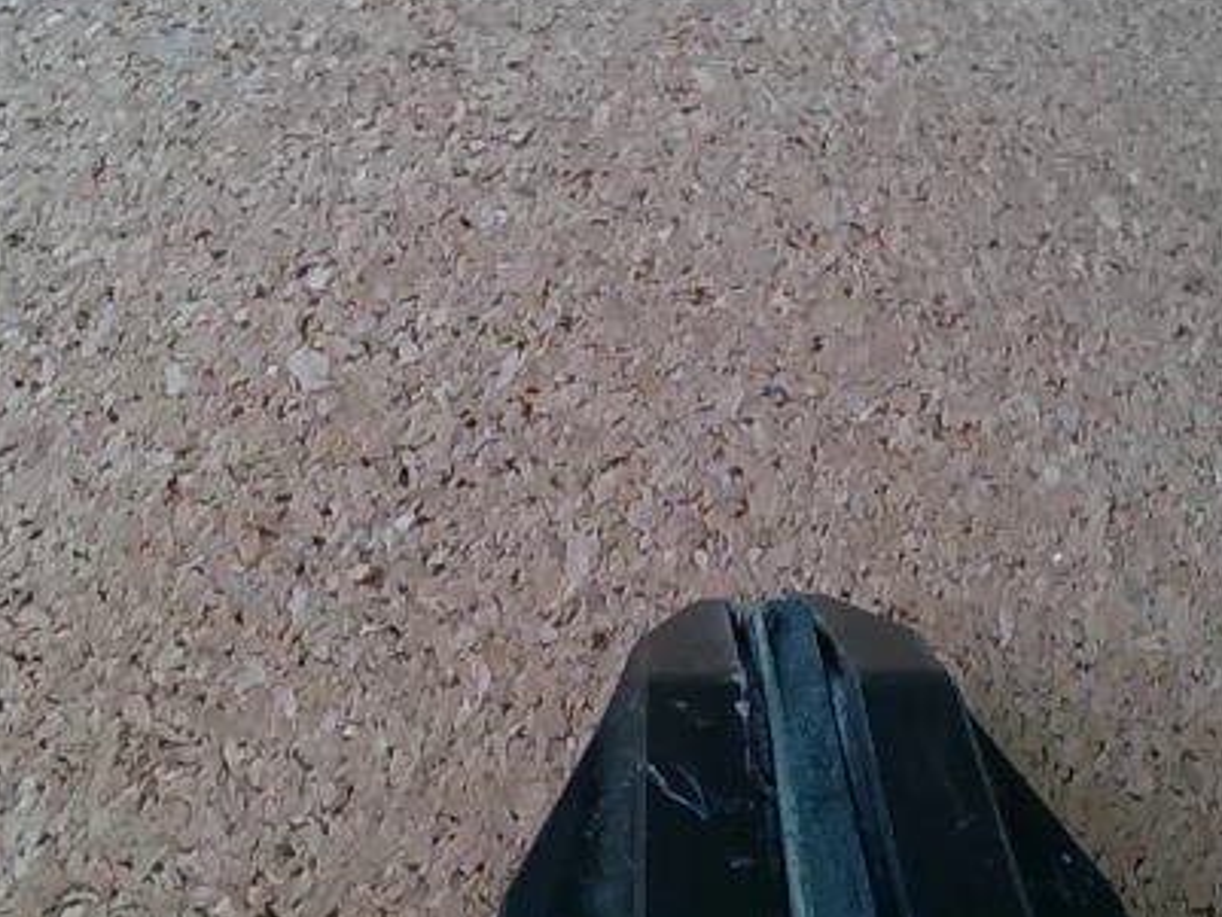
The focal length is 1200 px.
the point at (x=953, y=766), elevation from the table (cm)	3
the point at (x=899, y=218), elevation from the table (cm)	0
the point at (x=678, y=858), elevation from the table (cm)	3
